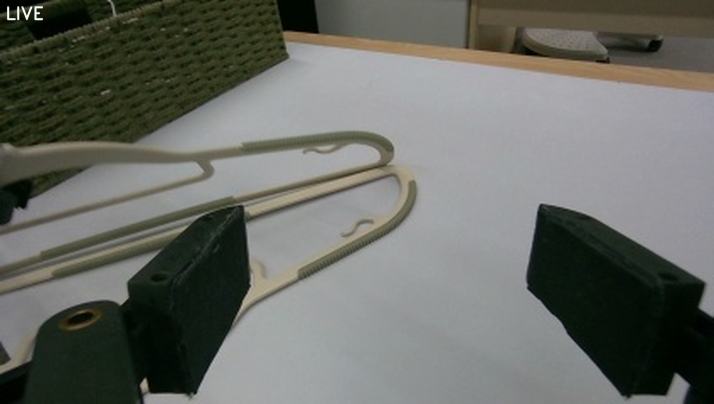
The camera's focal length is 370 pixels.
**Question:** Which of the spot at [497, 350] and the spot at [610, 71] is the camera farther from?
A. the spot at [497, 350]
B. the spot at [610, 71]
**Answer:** B.

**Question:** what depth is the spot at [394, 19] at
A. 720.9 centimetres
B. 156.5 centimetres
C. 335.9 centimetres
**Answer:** B.

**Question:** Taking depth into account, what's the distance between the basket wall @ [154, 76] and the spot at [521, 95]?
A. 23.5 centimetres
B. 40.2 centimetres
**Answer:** B.

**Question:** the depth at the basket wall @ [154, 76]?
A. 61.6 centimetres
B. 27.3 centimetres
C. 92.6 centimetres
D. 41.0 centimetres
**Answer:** D.

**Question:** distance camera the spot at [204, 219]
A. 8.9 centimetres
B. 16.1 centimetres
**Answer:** A.

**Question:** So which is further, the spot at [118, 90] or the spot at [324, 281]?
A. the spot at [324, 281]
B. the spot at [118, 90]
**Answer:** B.

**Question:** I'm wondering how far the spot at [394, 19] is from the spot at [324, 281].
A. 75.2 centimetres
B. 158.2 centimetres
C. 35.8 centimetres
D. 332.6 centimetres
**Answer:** B.

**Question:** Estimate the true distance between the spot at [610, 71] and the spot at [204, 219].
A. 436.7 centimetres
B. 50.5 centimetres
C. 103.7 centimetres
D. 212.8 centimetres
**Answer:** B.

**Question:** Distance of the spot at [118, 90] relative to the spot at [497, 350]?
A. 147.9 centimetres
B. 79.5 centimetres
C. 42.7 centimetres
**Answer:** C.

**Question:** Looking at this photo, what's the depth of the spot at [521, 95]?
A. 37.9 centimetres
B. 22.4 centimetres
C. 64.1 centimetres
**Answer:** A.

